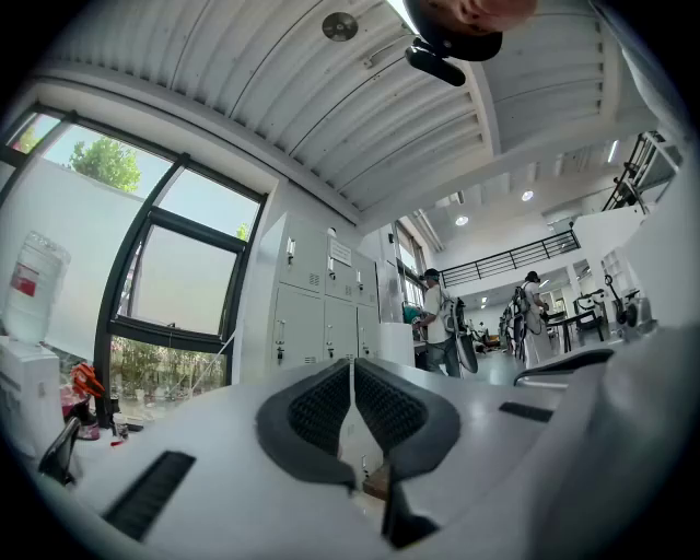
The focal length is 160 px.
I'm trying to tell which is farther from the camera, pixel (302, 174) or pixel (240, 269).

Pixel (302, 174).

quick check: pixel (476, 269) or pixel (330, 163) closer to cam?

Pixel (330, 163).

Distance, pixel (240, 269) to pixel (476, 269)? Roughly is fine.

~23 ft.

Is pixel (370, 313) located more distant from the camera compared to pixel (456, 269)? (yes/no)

No.

